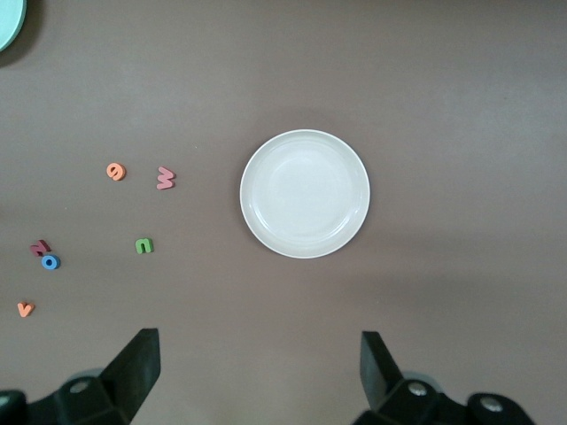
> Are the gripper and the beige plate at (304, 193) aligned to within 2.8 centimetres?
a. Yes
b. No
b
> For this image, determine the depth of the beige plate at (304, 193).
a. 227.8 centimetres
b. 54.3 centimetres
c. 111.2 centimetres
b
